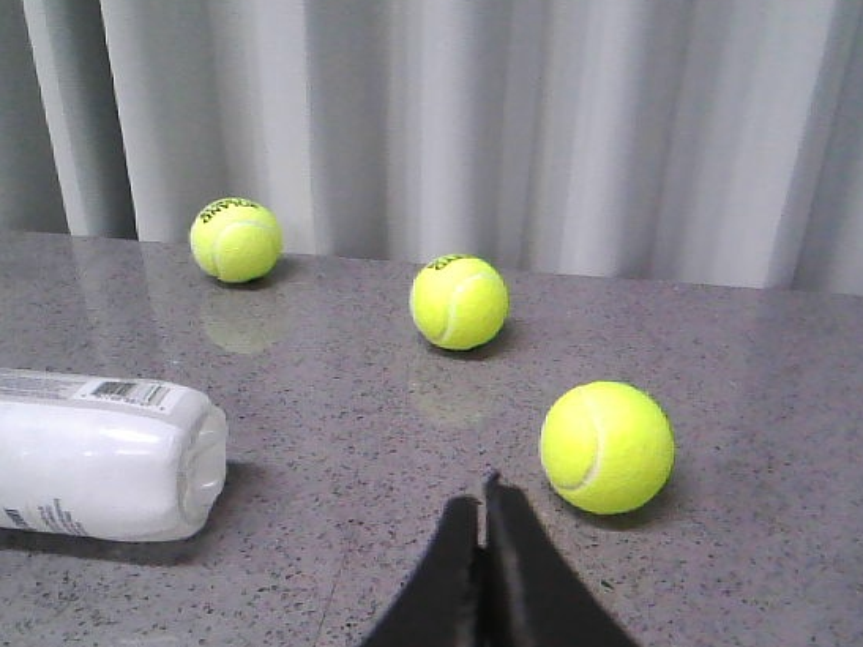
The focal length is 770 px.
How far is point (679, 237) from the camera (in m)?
0.688
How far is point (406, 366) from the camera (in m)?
0.523
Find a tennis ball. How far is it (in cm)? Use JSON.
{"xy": [606, 433], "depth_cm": 36.8}
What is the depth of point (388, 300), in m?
0.616
